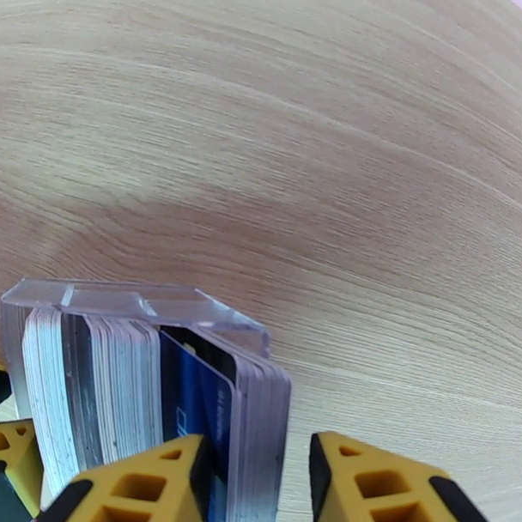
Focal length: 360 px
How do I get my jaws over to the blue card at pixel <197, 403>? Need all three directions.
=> Left by 0.018 m / up by 0.009 m / forward by 0.009 m.
